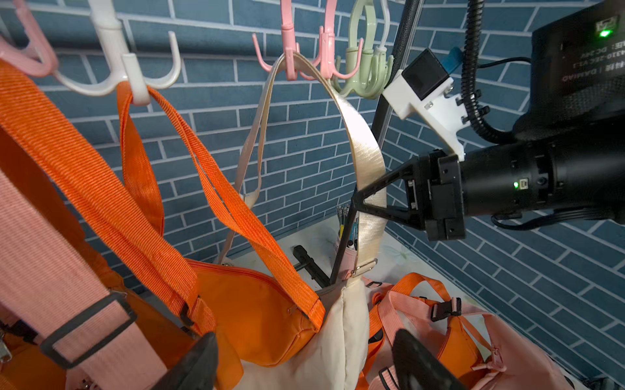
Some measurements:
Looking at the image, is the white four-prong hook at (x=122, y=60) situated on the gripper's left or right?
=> Left.
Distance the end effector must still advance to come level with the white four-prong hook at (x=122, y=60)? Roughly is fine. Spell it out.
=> Twelve centimetres.
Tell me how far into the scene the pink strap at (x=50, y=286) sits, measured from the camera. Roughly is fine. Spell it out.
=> Fourteen centimetres.
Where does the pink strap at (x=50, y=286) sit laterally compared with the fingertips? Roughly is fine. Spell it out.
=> Left: seventeen centimetres.
